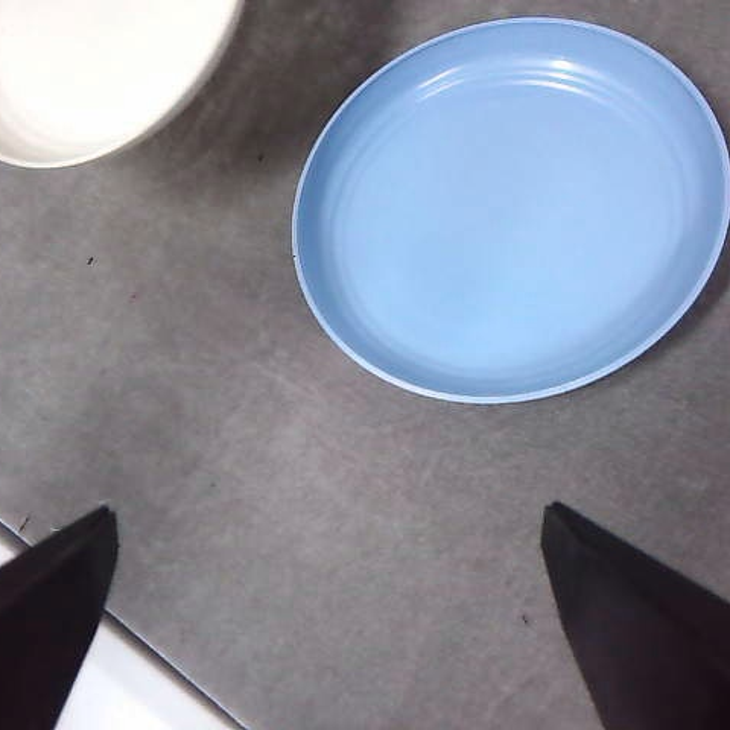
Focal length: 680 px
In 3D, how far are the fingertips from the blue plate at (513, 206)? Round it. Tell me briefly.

Around 26 centimeters, I'd say.

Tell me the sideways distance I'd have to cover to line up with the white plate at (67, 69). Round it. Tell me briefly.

Just about 15 centimeters left.

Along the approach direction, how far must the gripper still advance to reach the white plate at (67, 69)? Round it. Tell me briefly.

That'd be 31 centimeters.

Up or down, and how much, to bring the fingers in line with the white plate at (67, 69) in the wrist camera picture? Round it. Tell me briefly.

Shift 9 centimeters up to line up.

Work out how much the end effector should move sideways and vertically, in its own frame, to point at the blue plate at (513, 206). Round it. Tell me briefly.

Shift 9 centimeters right and 2 centimeters up.

